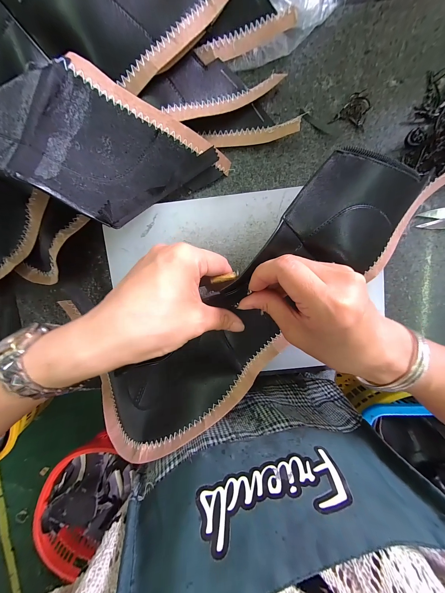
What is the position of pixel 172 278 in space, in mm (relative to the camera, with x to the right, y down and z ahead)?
(-32, -11, 135)

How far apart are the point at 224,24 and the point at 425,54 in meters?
0.217

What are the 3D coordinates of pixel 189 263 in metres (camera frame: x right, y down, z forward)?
(-0.022, -0.022, 0.141)

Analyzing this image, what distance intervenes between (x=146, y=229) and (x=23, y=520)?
2.239 m

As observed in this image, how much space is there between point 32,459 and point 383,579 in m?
1.989

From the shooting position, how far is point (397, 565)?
0.424 ft

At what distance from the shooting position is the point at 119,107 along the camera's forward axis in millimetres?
191

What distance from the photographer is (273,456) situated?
181 millimetres

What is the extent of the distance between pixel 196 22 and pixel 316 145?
15.8 cm

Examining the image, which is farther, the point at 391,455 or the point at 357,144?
the point at 357,144

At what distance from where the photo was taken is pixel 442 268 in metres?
0.254

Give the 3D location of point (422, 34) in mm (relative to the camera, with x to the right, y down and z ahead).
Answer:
(211, -277, 226)

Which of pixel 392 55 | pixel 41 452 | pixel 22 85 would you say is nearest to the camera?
pixel 22 85

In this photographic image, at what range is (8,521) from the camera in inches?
53.38

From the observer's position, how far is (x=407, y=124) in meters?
0.236

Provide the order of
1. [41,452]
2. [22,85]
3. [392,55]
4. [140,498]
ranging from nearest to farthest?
[22,85] → [140,498] → [392,55] → [41,452]

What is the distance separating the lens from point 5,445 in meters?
0.903

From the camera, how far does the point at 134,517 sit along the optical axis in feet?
0.568

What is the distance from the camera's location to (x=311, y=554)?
128mm

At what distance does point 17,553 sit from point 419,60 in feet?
8.790

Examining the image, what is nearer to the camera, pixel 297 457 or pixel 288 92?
pixel 297 457

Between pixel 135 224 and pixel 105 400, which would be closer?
pixel 135 224

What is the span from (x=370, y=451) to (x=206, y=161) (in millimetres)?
336
